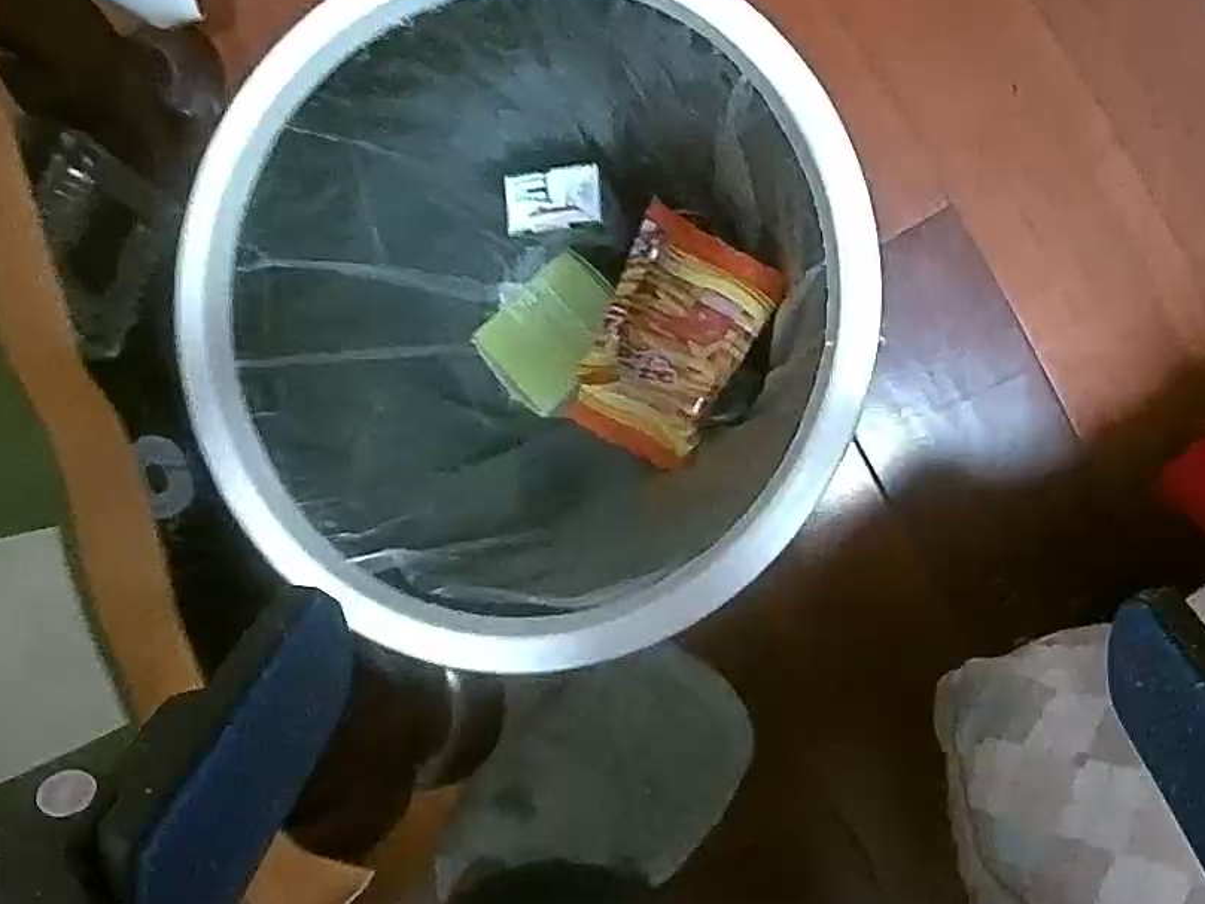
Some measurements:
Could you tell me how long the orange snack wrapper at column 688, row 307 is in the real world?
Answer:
10.8 centimetres
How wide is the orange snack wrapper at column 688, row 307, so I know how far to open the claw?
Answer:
6.6 centimetres
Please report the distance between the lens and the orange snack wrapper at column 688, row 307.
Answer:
43.1 centimetres
